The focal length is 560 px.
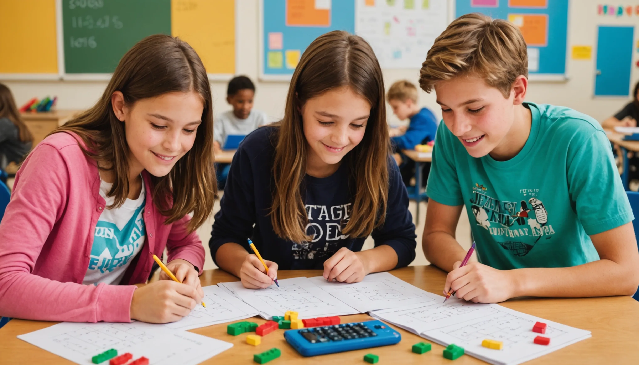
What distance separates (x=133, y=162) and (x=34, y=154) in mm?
223

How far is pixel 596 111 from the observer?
19.7 feet

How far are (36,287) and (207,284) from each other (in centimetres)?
36

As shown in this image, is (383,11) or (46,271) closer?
(46,271)

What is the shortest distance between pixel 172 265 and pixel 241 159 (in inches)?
13.6

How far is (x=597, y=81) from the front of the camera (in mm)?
5961

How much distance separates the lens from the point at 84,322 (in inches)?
38.8

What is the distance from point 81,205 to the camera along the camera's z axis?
1174 millimetres

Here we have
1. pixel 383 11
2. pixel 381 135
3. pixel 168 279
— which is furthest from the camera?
pixel 383 11

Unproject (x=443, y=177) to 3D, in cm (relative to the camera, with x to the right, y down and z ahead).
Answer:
(33, -1, 147)

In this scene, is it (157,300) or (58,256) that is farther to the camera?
(58,256)

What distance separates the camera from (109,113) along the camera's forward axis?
1267 mm

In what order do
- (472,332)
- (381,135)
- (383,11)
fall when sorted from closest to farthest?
(472,332), (381,135), (383,11)

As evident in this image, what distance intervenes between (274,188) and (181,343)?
59 centimetres

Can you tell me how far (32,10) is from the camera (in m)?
5.20

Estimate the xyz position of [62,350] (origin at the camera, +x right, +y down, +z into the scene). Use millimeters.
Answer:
(-404, 264, 878)

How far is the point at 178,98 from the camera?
1198 millimetres

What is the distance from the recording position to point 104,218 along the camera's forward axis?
49.6 inches

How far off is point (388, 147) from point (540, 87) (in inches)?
197

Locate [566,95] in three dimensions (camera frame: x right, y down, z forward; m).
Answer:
(2.62, -0.92, 5.91)

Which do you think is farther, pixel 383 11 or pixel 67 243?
pixel 383 11

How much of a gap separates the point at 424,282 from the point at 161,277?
0.59 m

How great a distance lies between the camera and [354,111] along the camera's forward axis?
1277mm
